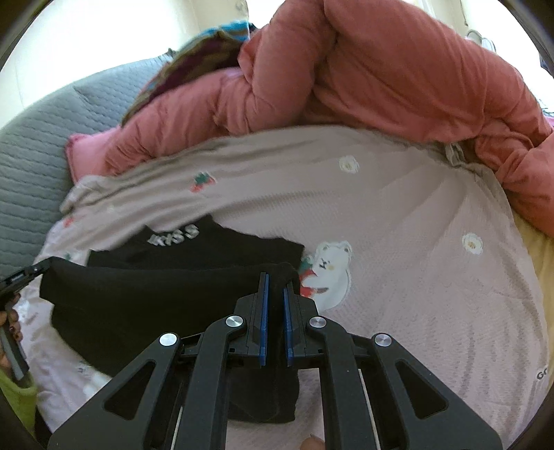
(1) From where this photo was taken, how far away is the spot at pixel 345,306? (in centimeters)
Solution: 19.0
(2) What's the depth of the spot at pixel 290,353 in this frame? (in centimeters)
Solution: 6.3
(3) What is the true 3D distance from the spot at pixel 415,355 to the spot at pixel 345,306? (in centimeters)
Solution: 8.7
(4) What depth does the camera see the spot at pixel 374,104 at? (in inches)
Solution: 13.2
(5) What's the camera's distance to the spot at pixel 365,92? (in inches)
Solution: 13.0
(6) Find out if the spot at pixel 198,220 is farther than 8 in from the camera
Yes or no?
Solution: Yes
